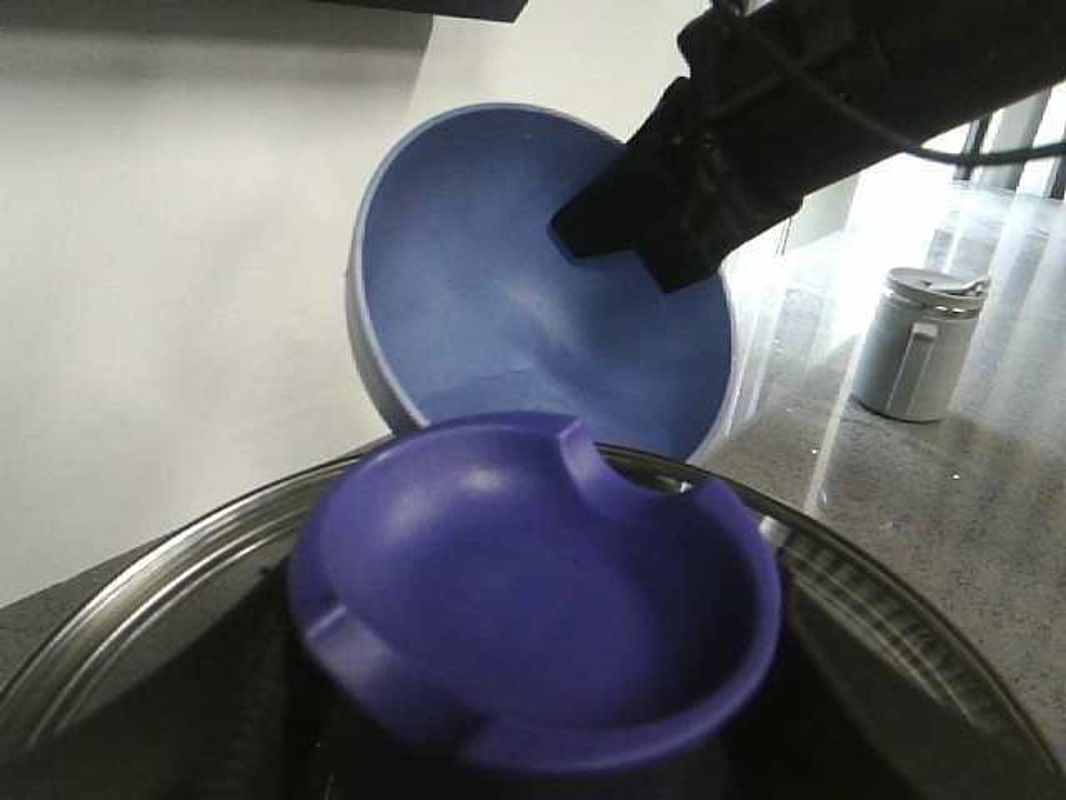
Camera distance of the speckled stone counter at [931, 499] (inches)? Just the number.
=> 25.0
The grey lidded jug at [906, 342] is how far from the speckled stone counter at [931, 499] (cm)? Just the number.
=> 15.3
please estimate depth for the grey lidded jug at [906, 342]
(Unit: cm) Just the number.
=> 72.4
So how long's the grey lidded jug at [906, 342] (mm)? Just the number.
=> 143
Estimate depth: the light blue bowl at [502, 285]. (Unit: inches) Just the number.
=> 13.4
